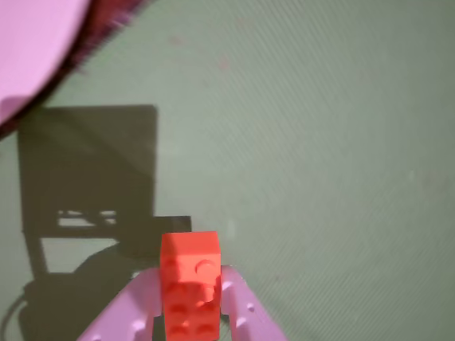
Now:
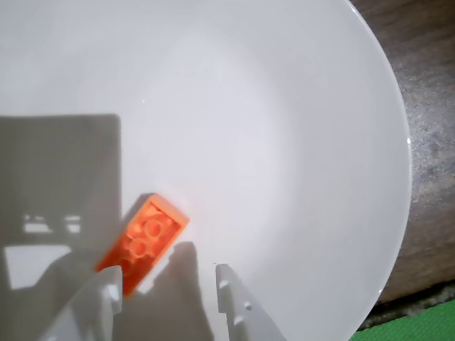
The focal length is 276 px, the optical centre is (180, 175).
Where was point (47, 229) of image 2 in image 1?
moved
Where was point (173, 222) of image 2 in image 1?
moved
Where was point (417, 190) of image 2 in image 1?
out of view
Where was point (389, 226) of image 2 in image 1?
out of view
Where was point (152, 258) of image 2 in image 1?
moved
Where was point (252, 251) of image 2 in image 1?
out of view
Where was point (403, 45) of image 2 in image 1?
out of view
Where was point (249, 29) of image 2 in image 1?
out of view
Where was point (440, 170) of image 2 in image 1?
out of view
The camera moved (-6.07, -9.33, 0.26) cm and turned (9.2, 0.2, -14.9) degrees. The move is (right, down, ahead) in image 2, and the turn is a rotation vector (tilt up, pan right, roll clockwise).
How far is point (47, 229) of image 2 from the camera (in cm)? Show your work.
Same point in image 1: it moved, so can't triangulate
Depth ≈ 12.8 cm
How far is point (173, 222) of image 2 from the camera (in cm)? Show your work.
Same point in image 1: it moved, so can't triangulate
Depth ≈ 11.5 cm
